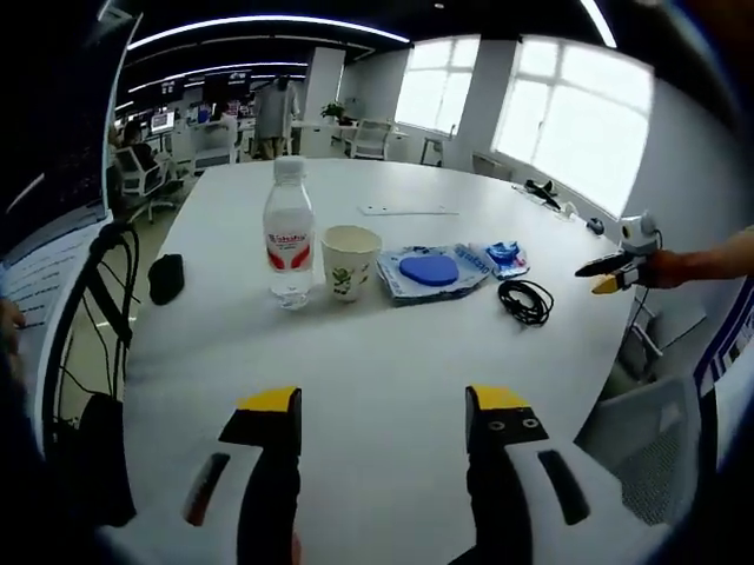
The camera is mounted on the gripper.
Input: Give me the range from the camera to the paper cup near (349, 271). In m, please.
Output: approx. 0.283 meters
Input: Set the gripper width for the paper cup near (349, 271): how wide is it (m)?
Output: approx. 0.058 meters
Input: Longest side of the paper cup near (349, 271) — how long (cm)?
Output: approx. 9.5 centimeters
